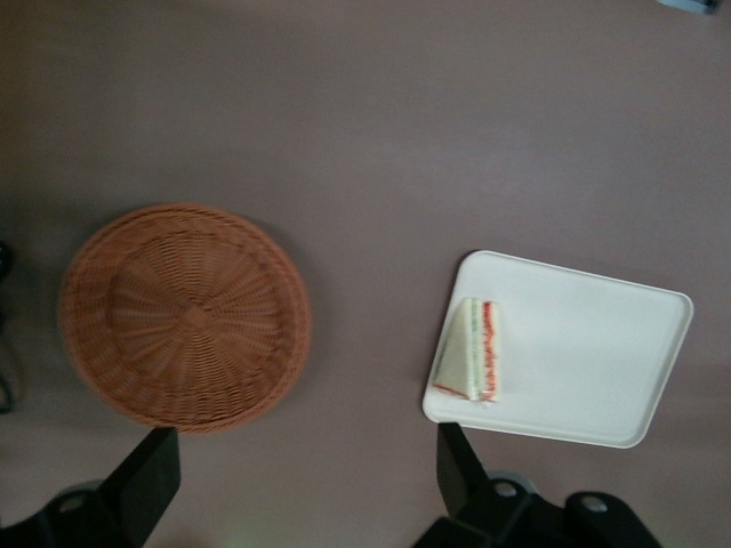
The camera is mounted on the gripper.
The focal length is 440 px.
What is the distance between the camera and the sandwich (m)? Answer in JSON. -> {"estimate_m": 0.60}
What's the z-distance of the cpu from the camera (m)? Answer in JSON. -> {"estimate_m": null}
